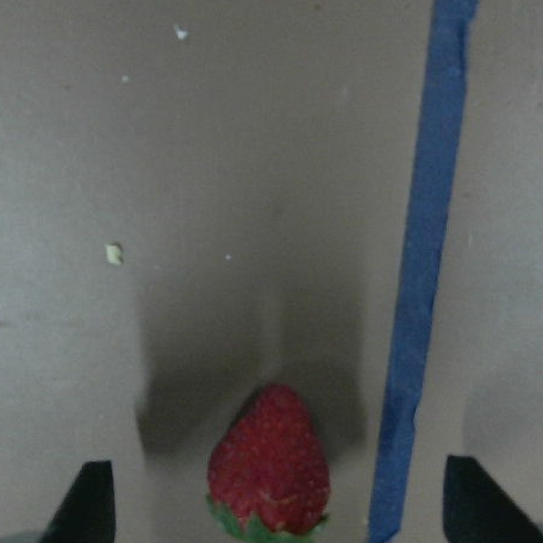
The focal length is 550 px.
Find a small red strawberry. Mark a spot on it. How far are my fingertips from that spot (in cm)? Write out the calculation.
Where the fingertips would meet: pixel (275, 473), depth ~ 16.0 cm
Small red strawberry: pixel (268, 468), depth ~ 12.7 cm
Ahead = object depth - fingertip depth = 12.7 - 16.0 = -3.3 cm
Right of the fingertips ~ -0.4 cm
Down from the fingertips ~ -1.3 cm
Distance = sqrt(ahead**2 + right**2 + down**2) = sqrt((-3.3)**2 + (-0.4)**2 + (-1.3)**2) = 3.6 cm
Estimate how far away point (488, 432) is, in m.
0.150
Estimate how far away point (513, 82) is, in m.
0.122
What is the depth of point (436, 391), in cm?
14.6
